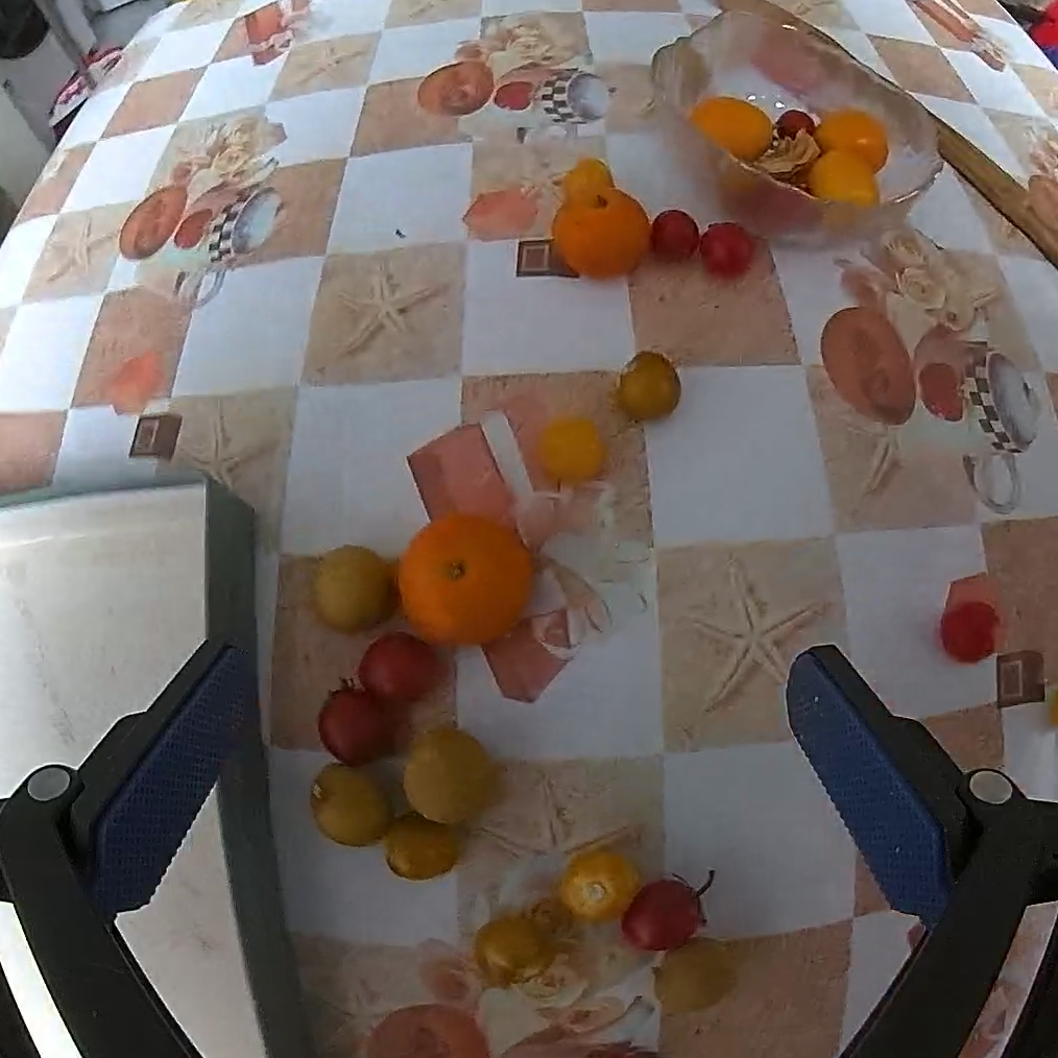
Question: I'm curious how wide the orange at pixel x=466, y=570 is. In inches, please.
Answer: I'd say 1.5 inches.

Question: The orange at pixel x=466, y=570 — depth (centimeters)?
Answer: Looks like 17.6 centimeters.

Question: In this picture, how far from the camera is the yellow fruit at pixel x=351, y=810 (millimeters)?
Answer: Roughly 160 millimeters.

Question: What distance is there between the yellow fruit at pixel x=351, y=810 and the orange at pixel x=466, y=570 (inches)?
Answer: Approximately 3.1 inches.

